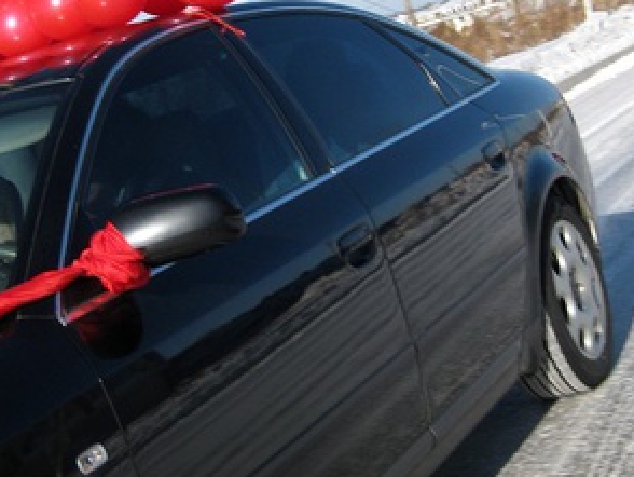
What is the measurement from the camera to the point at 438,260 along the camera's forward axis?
369 centimetres

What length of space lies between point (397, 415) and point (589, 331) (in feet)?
5.55

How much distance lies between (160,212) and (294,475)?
76cm

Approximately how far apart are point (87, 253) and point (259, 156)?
89cm

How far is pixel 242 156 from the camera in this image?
10.7 feet

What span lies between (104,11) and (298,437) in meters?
1.66

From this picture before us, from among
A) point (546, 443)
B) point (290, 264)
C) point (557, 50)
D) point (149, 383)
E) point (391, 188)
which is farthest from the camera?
point (557, 50)

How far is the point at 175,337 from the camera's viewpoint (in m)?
2.59

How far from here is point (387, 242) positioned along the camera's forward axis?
3437mm

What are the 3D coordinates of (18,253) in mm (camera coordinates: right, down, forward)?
(-659, 34, 2616)

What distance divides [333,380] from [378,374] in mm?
238

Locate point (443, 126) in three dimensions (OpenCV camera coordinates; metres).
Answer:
(0.43, -0.39, 4.18)

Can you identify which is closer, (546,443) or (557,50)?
(546,443)

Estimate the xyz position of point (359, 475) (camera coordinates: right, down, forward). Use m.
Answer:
(0.11, 0.61, 3.12)

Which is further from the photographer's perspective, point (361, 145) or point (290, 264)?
point (361, 145)

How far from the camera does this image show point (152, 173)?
9.95ft

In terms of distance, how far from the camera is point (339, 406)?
9.97 feet

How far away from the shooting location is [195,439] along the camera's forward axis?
255 cm

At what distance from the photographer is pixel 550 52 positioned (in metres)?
22.7

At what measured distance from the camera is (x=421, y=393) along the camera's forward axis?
136 inches

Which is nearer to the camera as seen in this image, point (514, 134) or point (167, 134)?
point (167, 134)

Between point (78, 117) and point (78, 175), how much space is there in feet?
0.62

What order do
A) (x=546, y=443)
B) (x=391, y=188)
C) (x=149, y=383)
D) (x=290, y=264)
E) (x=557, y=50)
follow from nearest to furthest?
(x=149, y=383), (x=290, y=264), (x=391, y=188), (x=546, y=443), (x=557, y=50)
